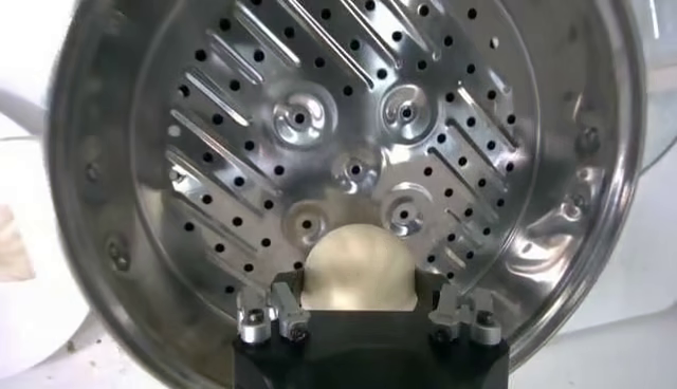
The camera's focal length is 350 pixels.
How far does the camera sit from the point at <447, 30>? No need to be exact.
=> 22 cm.
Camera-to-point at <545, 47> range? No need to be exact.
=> 21 cm.
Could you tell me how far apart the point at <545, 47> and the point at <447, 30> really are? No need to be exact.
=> 6 cm.
